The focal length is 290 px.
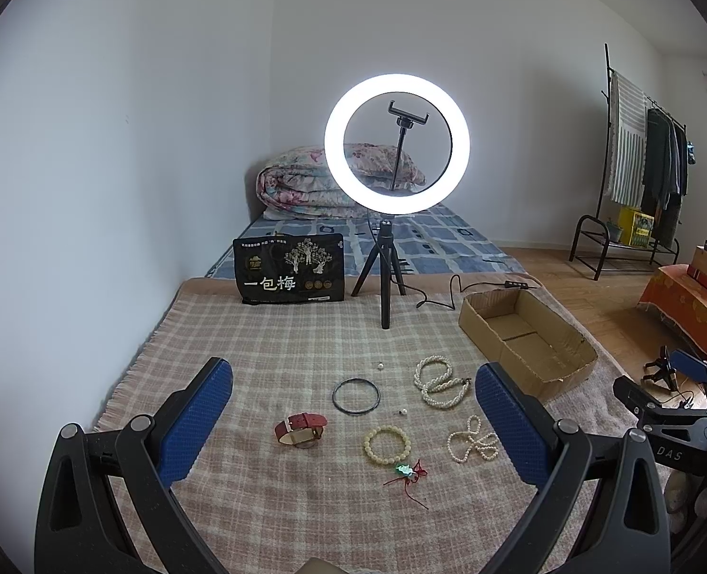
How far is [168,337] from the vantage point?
1.591 feet

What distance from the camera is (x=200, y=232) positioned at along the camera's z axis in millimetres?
743

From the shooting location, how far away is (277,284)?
600mm

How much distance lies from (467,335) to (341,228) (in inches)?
28.88

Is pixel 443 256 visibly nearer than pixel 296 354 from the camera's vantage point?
No

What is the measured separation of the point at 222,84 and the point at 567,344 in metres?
1.18

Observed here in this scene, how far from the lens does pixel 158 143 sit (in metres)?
0.47

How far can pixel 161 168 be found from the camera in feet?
1.66

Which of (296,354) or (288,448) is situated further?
(296,354)

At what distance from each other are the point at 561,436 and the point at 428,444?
0.32 metres

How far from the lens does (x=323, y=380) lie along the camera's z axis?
432 mm

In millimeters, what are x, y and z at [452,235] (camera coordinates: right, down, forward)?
(398, -204, 1121)

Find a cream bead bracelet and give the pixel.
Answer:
(387, 445)

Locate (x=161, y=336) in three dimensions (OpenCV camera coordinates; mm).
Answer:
(-378, 100, 485)

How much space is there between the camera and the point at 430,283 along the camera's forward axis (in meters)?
0.71

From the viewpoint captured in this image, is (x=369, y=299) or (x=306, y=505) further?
(x=369, y=299)

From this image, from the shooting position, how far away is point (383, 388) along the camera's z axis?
1.373 feet

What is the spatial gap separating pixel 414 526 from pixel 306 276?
1.617 feet
